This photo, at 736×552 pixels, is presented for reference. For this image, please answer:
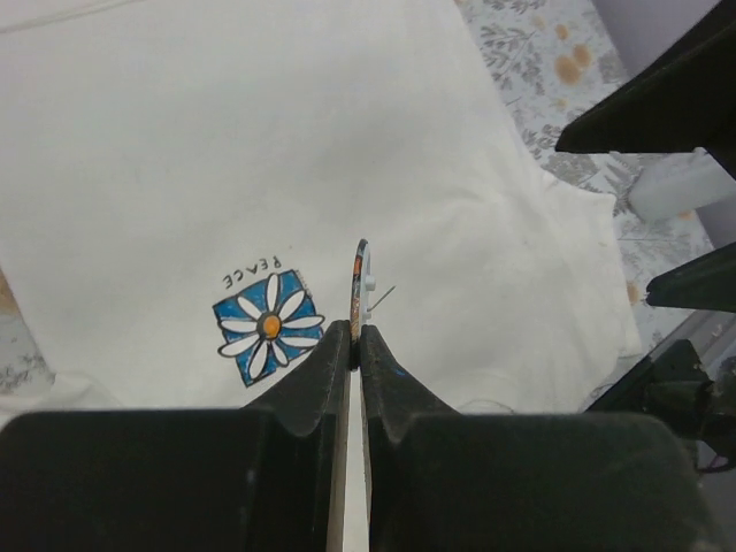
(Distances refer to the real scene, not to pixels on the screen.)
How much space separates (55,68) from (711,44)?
0.404 m

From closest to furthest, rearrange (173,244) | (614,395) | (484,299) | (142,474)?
1. (142,474)
2. (173,244)
3. (484,299)
4. (614,395)

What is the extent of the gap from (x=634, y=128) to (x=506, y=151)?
0.295 m

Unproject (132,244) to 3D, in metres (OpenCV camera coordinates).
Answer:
(-0.167, -0.026, 0.332)

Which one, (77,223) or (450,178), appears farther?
(450,178)

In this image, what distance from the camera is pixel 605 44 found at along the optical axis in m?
0.598

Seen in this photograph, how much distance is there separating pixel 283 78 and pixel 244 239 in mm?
156

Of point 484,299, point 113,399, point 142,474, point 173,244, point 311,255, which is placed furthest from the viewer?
point 484,299

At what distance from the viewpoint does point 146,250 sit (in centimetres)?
33.5

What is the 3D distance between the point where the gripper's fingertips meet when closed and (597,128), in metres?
0.147

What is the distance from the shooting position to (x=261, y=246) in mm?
368

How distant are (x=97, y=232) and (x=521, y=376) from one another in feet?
1.288

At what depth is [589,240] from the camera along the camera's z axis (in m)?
0.510

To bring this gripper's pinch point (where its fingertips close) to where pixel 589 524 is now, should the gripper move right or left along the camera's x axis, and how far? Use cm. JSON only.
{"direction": "right", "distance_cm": 1.6}

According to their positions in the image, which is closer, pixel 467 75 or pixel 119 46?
pixel 119 46

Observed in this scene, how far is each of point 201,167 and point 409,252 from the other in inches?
7.66

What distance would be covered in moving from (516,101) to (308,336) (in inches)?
14.29

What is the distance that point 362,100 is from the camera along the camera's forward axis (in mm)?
430

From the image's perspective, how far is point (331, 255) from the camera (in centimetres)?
39.0

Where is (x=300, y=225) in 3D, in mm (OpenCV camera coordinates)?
(-50, -46, 384)

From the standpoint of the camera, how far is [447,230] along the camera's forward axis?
0.440 metres

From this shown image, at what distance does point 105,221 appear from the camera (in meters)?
0.328

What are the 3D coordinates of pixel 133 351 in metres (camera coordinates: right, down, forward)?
(-0.160, 0.051, 0.319)

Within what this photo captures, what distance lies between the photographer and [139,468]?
3.1cm

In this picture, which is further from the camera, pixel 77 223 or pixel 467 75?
pixel 467 75

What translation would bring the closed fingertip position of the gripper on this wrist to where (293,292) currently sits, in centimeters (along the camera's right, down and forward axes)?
(-5.2, -0.8, 22.0)

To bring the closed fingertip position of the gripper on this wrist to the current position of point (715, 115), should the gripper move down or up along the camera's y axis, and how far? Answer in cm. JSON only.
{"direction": "up", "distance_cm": 9.2}
